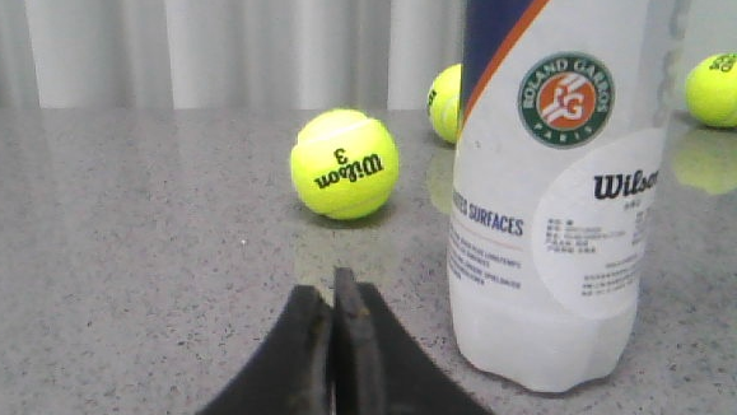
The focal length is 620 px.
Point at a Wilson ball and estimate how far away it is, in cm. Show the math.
Position in the image: (343, 164)
Edges: (344, 108), (344, 219)
Size in pixels = 219 - 108 = 111 px
Real size ≈ 6.8 cm
Depth = focal length × real size / size in pixels = 620 × 6.8 / 111 = 38.0 cm
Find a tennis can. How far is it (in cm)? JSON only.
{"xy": [553, 187], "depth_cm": 21.0}
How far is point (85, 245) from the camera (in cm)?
36.6
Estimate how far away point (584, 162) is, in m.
0.205
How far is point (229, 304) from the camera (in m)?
0.303
